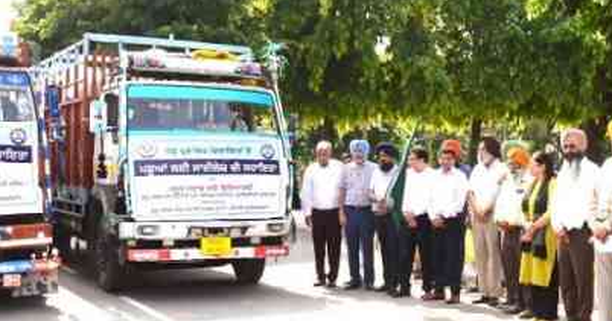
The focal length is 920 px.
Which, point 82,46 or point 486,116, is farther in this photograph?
point 486,116

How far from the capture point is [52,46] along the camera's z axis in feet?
80.3

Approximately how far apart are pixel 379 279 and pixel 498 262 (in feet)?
8.80

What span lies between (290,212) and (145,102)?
89.6 inches

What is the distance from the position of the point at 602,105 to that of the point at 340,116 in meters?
7.25

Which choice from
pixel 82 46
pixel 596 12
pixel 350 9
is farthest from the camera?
pixel 350 9

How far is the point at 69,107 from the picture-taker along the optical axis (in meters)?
14.4

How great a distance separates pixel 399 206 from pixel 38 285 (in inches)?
174

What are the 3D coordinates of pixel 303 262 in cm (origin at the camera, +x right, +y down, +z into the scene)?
(-3, 173, 1579)

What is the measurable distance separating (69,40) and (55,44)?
0.60m

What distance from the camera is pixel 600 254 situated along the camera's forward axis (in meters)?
8.43

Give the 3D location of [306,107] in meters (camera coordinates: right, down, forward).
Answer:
(0.03, -1.42, 24.61)

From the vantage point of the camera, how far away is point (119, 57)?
39.7 feet

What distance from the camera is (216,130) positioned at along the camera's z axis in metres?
11.7

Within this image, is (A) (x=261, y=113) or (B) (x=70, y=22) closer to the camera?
(A) (x=261, y=113)

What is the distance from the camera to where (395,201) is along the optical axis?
38.8 feet

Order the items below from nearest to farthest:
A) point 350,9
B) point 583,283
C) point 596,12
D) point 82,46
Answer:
1. point 583,283
2. point 596,12
3. point 82,46
4. point 350,9

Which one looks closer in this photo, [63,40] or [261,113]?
[261,113]

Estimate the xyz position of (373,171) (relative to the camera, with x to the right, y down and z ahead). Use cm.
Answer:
(90, 14, 1225)

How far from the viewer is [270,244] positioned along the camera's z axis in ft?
38.3

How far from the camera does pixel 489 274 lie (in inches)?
439

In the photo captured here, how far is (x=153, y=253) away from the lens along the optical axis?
1108cm

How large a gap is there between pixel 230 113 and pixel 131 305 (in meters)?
2.68
